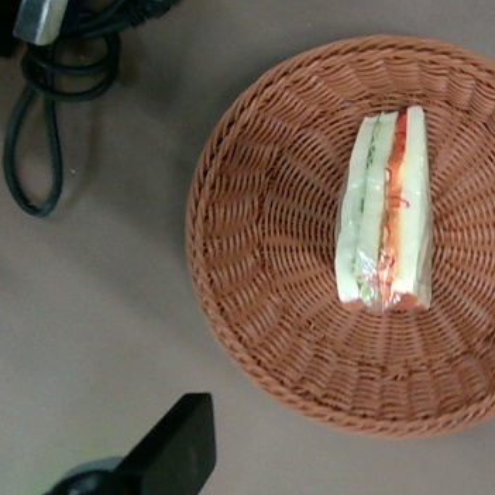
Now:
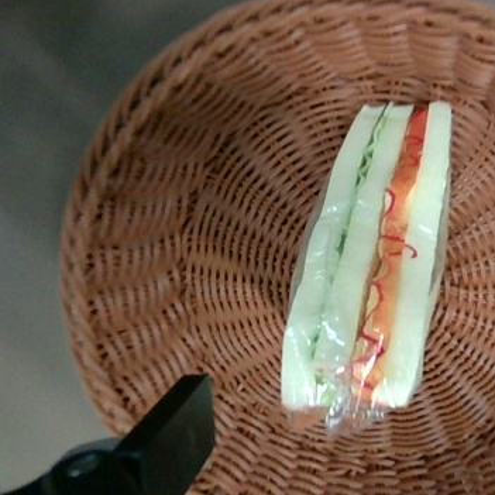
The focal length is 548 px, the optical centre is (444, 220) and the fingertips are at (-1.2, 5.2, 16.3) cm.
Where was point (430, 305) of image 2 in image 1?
[425, 239]
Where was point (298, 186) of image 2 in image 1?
[330, 179]
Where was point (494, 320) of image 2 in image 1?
[478, 251]
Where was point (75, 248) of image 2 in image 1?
[195, 240]
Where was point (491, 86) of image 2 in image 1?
[447, 90]
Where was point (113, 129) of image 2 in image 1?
[209, 158]
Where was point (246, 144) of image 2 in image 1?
[291, 156]
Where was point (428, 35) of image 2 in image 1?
[398, 65]
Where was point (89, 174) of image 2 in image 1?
[197, 190]
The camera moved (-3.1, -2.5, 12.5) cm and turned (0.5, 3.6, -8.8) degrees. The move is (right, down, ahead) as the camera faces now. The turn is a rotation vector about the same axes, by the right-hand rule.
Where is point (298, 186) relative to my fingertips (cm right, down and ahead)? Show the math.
In image 1: (330, 179)
Lens distortion: small
Without the rotation = (330, 179) rotated by (-0.5, -3.6, 8.8) degrees = (301, 163)
Parallax in y = 163 − 186 = -23 px
Pixels from centre = 163 − 220 = -57 px
Depth = (focal length × move down − pixels from centre × move ahead) ÷ parallax = (548 × (-2.5) − (-57) × 12.5) ÷ (-23) = (-1370 − (-712.5)) ÷ (-23) = -657.5 ÷ (-23) = 28.6 cm
Right of the camera = (x − centre x) × depth ÷ focal length = (298 − 444) × 28.6 ÷ 548 = -7.6 cm
Down from the camera = (y − centre y) × depth ÷ focal length = (186 − 220) × 28.6 ÷ 548 = -1.8 cm
From the fingertips = (right, down, depth) − fingertips = (-7.6, -1.8, 28.6) − (-1.2, 5.2, 16.3) = (-6.4, -7.0, 12.3) cm
Between the fingers? no
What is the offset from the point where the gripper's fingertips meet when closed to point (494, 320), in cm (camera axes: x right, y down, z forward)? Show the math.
In image 1: (478, 251)
Lens distortion: small
Without the rotation = (478, 251) rotated by (-0.5, -3.6, 8.8) degrees = (438, 258)
Parallax in y = 258 − 320 = -62 px
Pixels from centre = 258 − 220 = 38 px
Depth = (focal length × move down − pixels from centre × move ahead) ÷ parallax = (548 × (-2.5) − 38 × 12.5) ÷ (-62) = (-1370 − 475) ÷ (-62) = -1845 ÷ (-62) = 29.8 cm
Right of the camera = (x − centre x) × depth ÷ focal length = (494 − 444) × 29.8 ÷ 548 = 2.7 cm
Down from the camera = (y − centre y) × depth ÷ focal length = (320 − 220) × 29.8 ÷ 548 = 5.4 cm
From the fingertips = (right, down, depth) − fingertips = (2.7, 5.4, 29.8) − (-1.2, 5.2, 16.3) = (3.9, 0.2, 13.5) cm
Between the fingers? no
